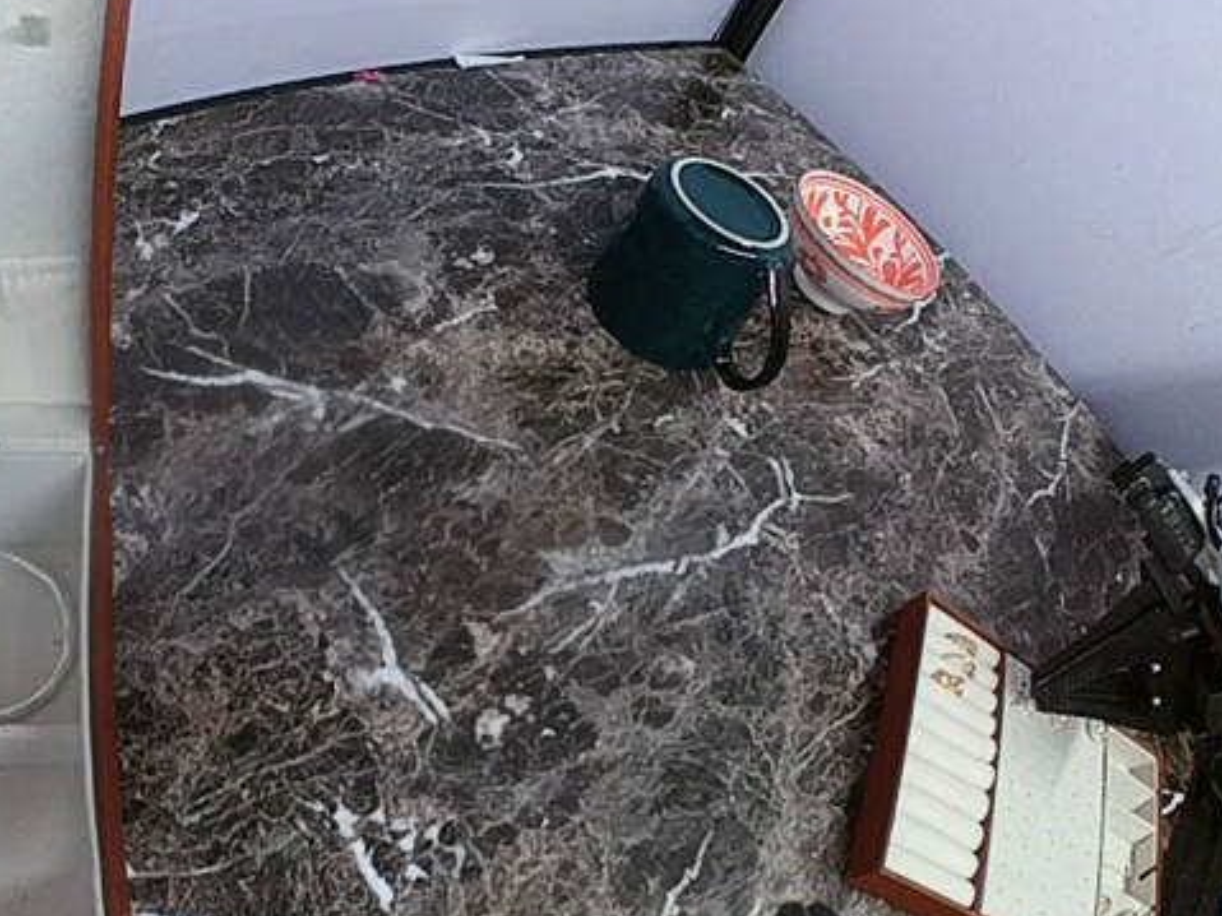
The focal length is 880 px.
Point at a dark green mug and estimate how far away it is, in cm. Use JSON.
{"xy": [707, 246], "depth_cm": 40.1}
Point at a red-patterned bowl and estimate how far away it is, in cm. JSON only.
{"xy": [850, 207], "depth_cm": 56.5}
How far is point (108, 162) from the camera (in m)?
0.207
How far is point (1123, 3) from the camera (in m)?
0.534
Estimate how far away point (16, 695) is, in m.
0.256
